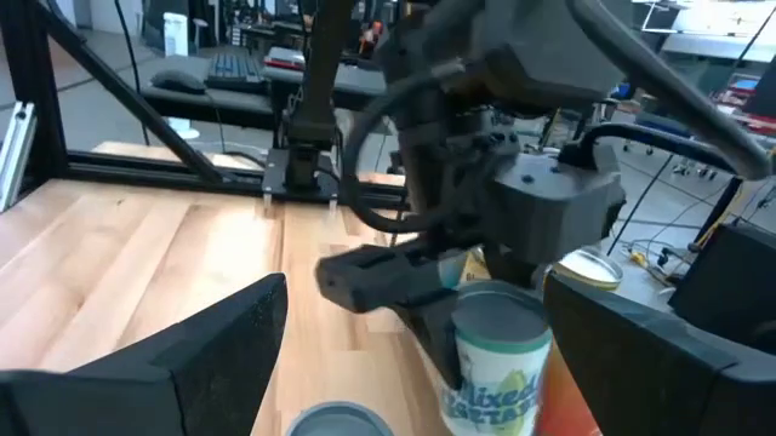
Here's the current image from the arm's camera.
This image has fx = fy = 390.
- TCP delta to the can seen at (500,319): 57mm right; 82mm down; 101mm forward.
